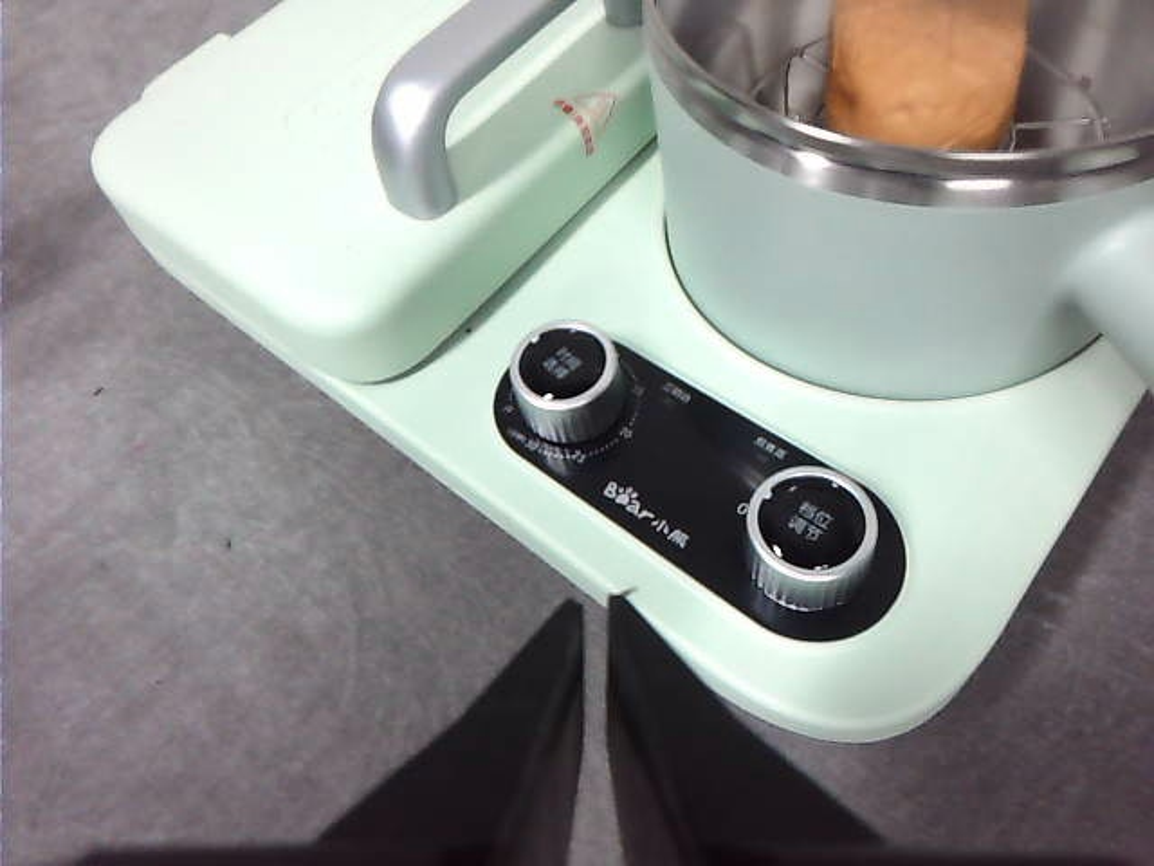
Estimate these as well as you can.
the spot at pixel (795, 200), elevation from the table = 12.8 cm
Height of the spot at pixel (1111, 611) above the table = 0.0 cm
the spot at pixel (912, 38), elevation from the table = 13.4 cm
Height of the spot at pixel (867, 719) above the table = 5.4 cm
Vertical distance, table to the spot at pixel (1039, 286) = 10.7 cm
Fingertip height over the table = 15.1 cm
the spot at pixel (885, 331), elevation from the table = 8.9 cm
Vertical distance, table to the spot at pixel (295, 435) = 0.0 cm
